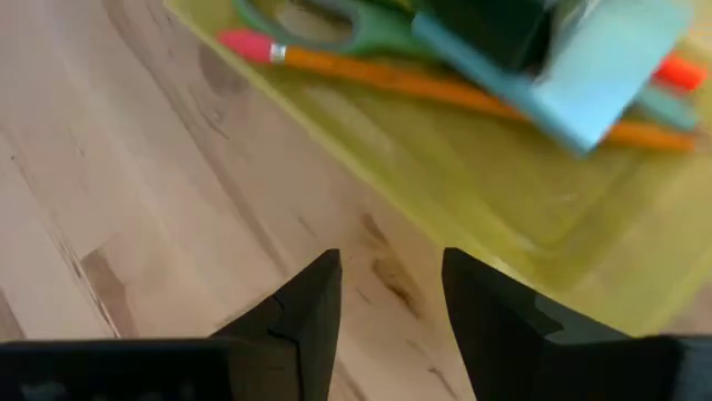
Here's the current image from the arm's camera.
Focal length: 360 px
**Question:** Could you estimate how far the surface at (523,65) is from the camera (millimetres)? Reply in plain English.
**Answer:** The z-distance from the camera to the surface at (523,65) is 125 millimetres.

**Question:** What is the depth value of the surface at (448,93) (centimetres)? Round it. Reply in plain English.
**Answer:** The surface at (448,93) is at a depth of 15 centimetres.

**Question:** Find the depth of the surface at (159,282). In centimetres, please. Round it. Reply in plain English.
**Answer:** In this image, the depth of the surface at (159,282) is roughly 17 centimetres.

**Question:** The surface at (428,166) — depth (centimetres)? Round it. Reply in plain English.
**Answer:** Along the camera's viewing axis, the surface at (428,166) is 15 centimetres out.

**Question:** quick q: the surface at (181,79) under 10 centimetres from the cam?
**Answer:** No.

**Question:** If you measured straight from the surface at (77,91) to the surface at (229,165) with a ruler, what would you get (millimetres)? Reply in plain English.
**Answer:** The Euclidean distance from the surface at (77,91) to the surface at (229,165) measures 92 millimetres.

